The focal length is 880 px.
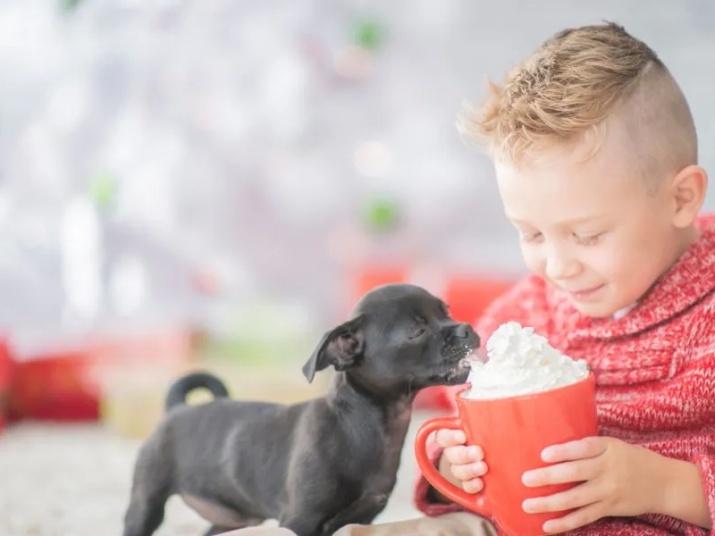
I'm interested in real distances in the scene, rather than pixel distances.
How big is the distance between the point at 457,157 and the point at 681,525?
2161 millimetres

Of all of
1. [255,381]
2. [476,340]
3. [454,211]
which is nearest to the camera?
[476,340]

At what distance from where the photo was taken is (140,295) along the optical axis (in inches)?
124

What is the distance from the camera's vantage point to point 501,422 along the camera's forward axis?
849mm

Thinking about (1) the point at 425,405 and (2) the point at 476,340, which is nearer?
(2) the point at 476,340

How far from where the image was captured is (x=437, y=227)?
122 inches

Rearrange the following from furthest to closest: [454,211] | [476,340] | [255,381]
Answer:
[454,211] → [255,381] → [476,340]

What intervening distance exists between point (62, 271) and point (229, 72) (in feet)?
3.00

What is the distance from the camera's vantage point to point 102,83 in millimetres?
3122

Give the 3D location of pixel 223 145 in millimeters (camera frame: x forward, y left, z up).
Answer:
(3137, 475, 437)

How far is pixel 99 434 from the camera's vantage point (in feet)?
8.38

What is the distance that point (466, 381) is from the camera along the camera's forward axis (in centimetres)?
99

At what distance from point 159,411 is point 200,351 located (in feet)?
1.99

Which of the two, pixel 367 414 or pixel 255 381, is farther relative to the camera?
pixel 255 381

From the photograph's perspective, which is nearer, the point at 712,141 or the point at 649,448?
the point at 649,448

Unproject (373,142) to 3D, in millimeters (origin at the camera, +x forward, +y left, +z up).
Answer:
(3158, -56, 451)

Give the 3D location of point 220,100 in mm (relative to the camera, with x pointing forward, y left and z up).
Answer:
(3136, 488, 596)

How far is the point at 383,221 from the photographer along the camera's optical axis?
3085 millimetres

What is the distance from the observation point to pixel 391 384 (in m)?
1.04

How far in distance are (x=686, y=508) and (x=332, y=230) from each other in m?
2.31

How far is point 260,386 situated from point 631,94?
163 cm

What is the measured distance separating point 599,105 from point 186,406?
67 cm

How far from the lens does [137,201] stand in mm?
3069
